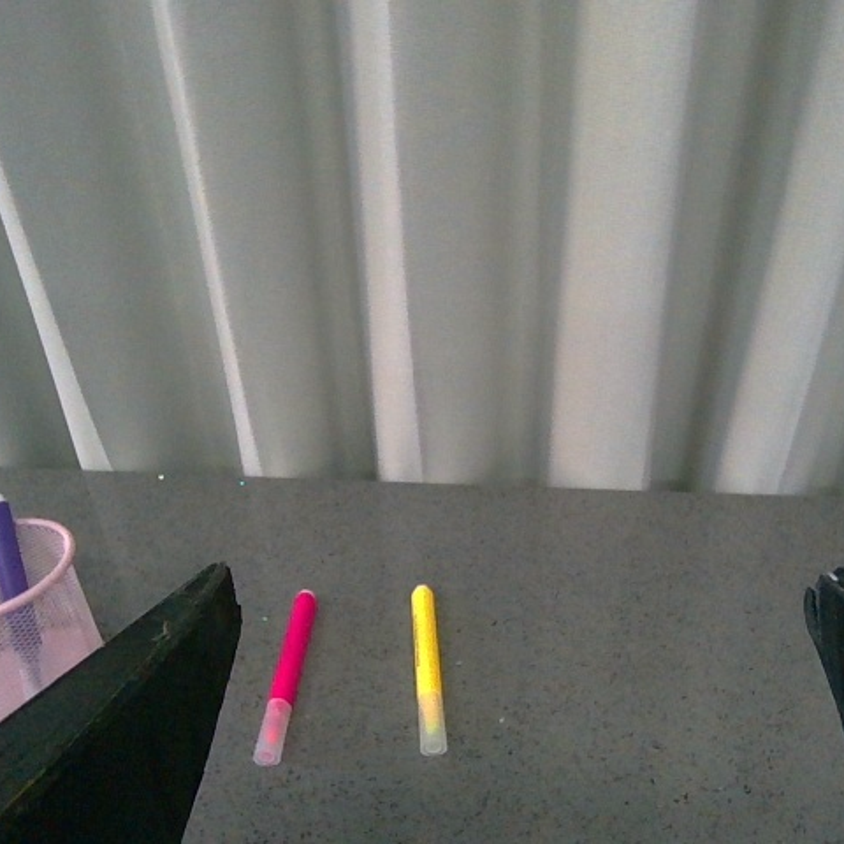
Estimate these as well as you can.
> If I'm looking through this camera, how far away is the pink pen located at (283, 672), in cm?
around 44.5 cm
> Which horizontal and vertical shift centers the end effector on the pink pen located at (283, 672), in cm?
left: 11.9 cm, down: 28.7 cm
